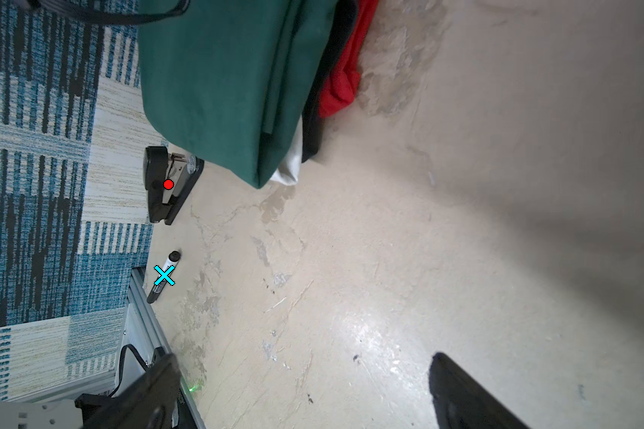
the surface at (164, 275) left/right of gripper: Left
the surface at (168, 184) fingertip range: 37cm
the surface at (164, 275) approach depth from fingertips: 29cm
